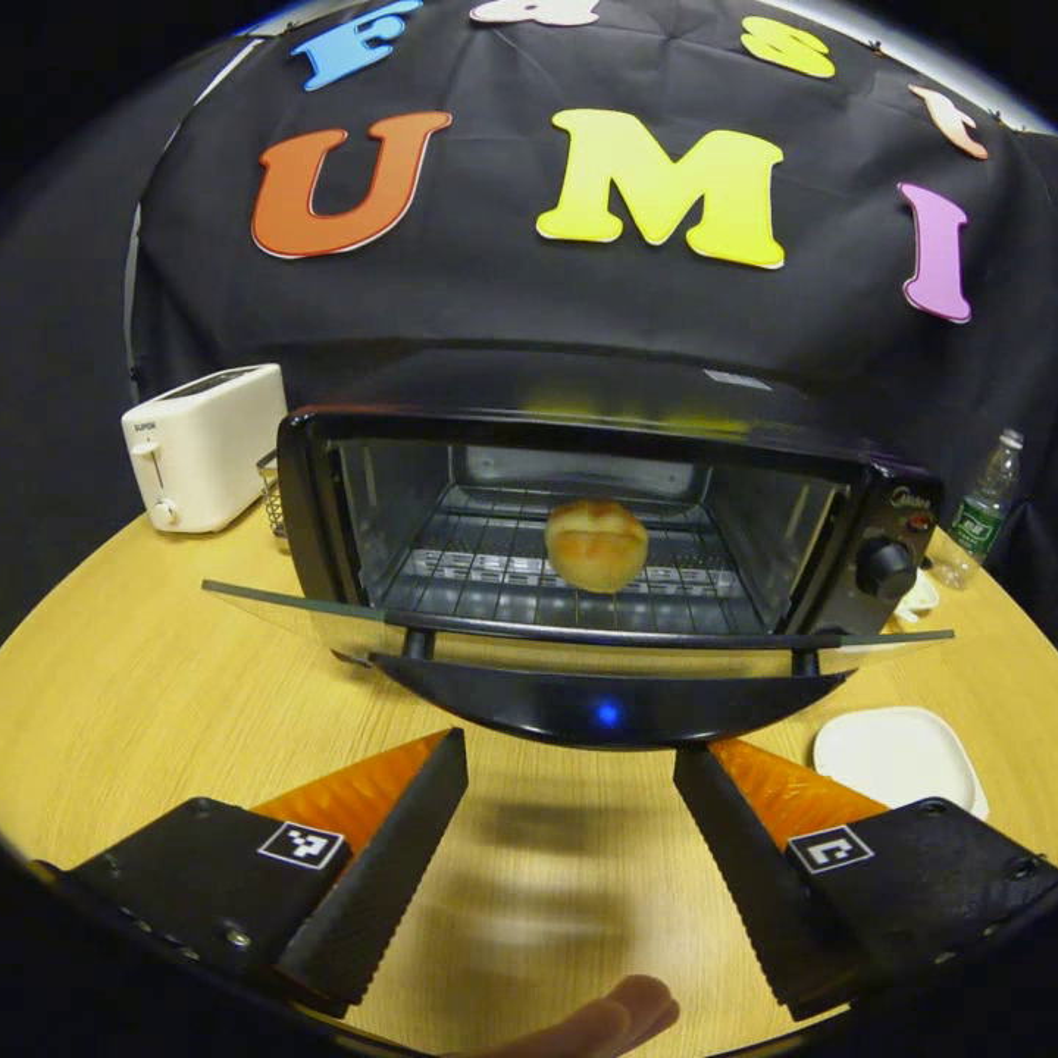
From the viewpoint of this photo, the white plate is 22 cm away.
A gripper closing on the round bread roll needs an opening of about 6 cm.
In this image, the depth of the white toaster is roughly 33 cm.
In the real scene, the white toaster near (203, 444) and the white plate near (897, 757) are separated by 62 cm, point to point.
